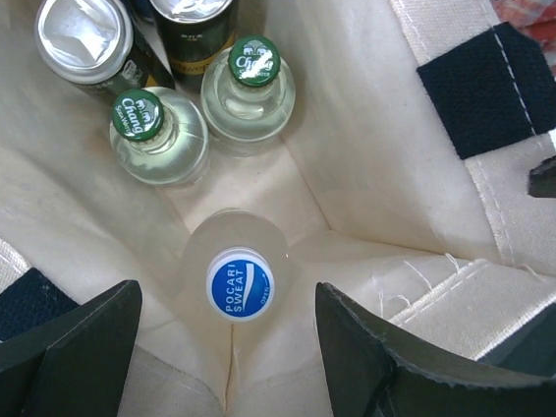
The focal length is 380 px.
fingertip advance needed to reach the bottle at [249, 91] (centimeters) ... 11.0
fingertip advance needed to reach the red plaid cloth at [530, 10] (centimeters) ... 28.5
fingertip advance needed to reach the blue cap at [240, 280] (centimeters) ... 1.0
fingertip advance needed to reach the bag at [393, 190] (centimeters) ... 5.9
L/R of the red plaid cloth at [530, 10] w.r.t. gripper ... right
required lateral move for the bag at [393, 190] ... right
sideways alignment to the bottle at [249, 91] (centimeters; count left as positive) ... -1.0
